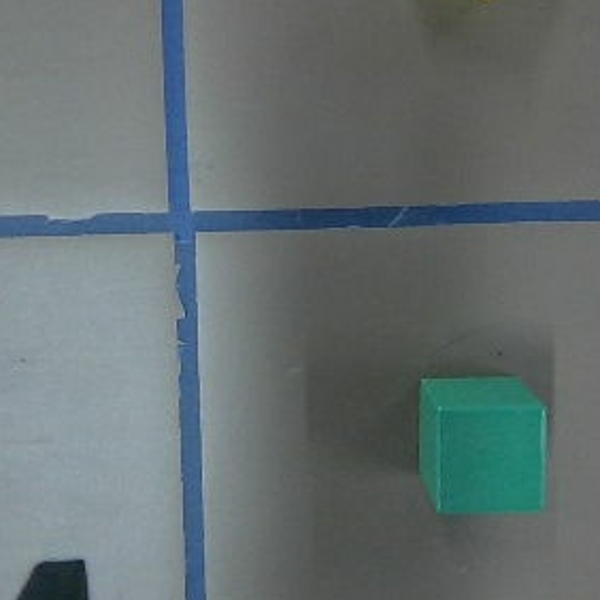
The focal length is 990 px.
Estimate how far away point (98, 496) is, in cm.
48.4
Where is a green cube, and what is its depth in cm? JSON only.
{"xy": [481, 426], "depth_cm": 43.5}
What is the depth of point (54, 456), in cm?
48.1
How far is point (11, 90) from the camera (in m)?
0.460
